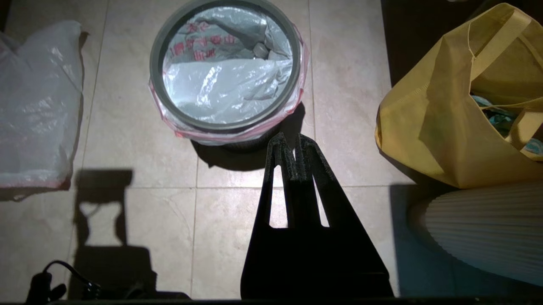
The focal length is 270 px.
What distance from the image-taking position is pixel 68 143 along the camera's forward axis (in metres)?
0.689

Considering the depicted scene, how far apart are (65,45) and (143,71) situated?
19.7cm

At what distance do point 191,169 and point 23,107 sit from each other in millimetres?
431

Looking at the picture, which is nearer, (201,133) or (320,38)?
(201,133)

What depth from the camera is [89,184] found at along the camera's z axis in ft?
2.279

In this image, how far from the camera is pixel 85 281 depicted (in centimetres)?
63.4

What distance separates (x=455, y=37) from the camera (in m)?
0.421

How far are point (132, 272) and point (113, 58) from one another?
59.2 cm

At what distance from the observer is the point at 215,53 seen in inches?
21.73

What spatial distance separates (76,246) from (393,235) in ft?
2.505

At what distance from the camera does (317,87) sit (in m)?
0.734

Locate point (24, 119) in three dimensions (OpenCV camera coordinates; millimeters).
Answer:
(-601, -83, 665)

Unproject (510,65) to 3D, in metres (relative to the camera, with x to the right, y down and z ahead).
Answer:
(0.380, -0.140, 0.430)

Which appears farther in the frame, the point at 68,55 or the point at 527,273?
the point at 68,55

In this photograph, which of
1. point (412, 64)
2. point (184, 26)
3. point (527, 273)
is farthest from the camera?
point (412, 64)

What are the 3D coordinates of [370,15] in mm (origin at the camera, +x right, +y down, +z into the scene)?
(281, -390, 771)

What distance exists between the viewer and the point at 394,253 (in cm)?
63.8

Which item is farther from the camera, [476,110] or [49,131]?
[49,131]

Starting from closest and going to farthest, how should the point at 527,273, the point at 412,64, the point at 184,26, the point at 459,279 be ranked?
1. the point at 527,273
2. the point at 184,26
3. the point at 459,279
4. the point at 412,64

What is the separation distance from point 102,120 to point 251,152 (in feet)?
1.361

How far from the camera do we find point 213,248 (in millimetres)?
655

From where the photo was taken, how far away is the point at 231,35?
536 mm

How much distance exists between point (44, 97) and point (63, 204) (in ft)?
0.903
